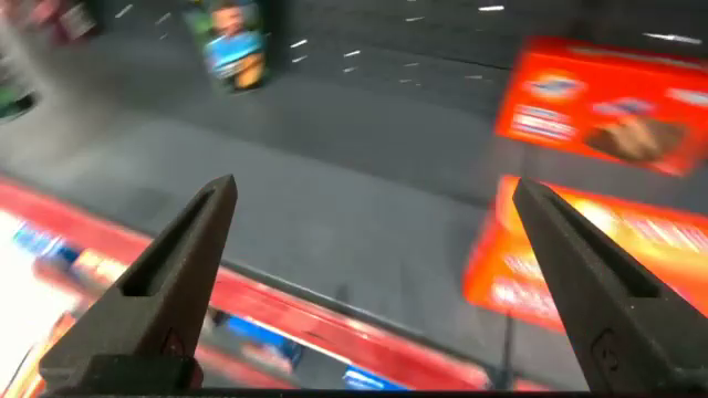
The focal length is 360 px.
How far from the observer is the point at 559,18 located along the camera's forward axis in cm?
34.3

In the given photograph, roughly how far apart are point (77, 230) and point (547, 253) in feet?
1.34

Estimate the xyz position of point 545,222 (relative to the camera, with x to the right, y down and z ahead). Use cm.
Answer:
(5.5, 0.7, 10.2)

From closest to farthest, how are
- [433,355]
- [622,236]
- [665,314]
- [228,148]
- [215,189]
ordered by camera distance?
[665,314]
[215,189]
[622,236]
[433,355]
[228,148]

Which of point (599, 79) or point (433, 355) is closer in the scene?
point (433, 355)

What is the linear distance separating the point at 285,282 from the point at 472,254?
15.9 centimetres

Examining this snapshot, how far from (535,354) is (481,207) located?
0.13m

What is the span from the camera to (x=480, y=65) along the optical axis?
40.3cm

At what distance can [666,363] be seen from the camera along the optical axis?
0.06 m

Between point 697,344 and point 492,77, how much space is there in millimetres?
390

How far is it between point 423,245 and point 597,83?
0.22m

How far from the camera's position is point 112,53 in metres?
0.54

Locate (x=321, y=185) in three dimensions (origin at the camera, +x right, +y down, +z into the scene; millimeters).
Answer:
(-30, -12, 363)

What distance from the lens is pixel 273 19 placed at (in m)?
0.46

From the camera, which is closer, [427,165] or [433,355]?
[433,355]

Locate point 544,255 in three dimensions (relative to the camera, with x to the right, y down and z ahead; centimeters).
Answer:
(5.5, 1.7, 10.3)

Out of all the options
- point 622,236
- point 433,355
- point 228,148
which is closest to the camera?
point 622,236

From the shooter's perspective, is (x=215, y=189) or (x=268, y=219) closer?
(x=215, y=189)

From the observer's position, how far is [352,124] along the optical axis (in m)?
0.42

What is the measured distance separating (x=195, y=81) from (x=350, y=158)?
0.26m

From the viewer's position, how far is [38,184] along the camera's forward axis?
0.37 meters

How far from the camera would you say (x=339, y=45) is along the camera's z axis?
0.45m

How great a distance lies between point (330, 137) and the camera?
16.04 inches
